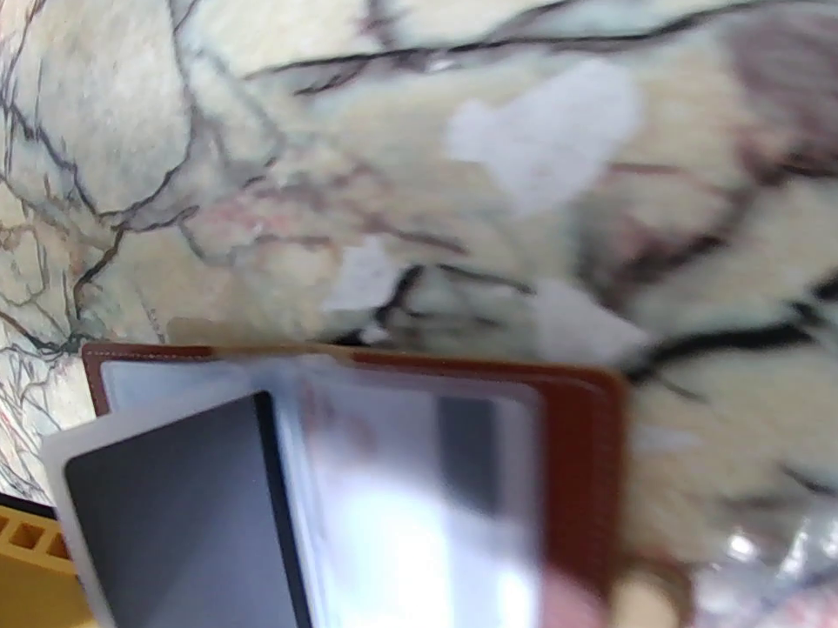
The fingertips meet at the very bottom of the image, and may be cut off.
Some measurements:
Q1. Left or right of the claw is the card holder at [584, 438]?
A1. right

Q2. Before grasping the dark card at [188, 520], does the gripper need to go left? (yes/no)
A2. Yes

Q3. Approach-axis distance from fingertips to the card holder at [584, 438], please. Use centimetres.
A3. 1.5

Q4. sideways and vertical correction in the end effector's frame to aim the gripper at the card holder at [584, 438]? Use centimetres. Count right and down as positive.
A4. 3.8, -2.6

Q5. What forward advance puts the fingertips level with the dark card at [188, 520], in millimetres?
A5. 29

